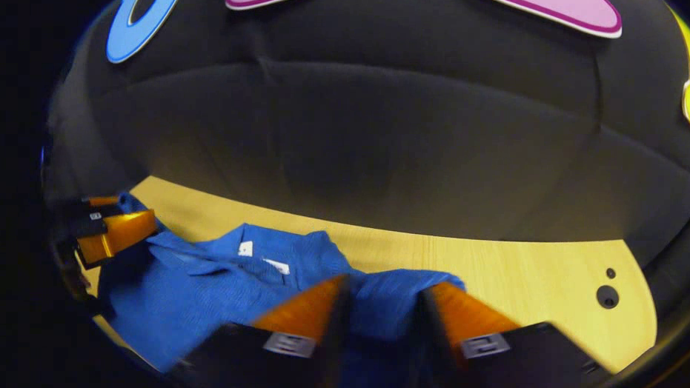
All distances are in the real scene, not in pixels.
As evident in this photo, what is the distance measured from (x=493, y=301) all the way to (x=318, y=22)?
374 mm

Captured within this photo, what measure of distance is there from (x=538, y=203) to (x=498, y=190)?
0.225 feet

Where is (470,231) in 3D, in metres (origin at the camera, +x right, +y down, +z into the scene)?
(0.173, 0.063, 0.295)

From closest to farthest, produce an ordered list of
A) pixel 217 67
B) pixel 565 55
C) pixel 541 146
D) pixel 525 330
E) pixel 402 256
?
pixel 525 330 < pixel 565 55 < pixel 541 146 < pixel 217 67 < pixel 402 256

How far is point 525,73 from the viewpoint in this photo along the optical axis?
12.9 centimetres

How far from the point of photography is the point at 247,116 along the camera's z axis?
247mm

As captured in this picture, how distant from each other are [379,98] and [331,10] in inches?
4.08

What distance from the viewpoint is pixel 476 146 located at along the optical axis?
200mm

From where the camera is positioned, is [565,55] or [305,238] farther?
[305,238]

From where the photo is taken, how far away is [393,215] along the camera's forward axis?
306 millimetres

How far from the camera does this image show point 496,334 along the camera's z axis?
2.42 inches

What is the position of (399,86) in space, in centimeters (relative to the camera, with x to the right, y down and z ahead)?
(4.4, -10.5, 17.9)

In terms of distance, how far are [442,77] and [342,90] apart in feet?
0.293

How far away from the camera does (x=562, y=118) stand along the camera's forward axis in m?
0.141

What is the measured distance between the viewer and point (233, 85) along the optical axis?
21.9 centimetres

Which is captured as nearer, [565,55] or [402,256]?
[565,55]

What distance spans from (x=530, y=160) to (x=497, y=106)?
8.2cm

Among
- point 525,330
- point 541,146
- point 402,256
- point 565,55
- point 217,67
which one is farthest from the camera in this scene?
point 402,256

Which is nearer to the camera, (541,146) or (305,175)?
(541,146)

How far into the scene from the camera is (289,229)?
1.123 feet

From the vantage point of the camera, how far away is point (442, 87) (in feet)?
0.551

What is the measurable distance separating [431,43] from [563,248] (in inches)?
15.26

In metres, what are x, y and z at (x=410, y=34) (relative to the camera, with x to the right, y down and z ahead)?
(0.045, -0.143, 0.141)
